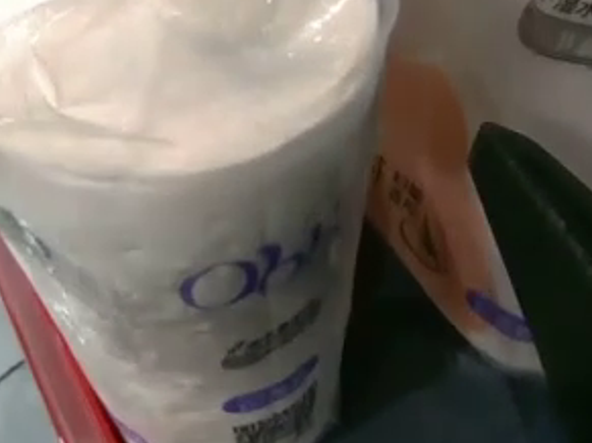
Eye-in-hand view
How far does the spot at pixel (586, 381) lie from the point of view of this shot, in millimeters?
103 millimeters
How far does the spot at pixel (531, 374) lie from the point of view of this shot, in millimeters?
213 millimeters
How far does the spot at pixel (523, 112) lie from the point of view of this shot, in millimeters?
159 millimeters
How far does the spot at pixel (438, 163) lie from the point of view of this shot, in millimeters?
188 millimeters
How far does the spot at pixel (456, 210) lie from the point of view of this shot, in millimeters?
191 millimeters
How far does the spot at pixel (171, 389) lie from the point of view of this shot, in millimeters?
133 millimeters
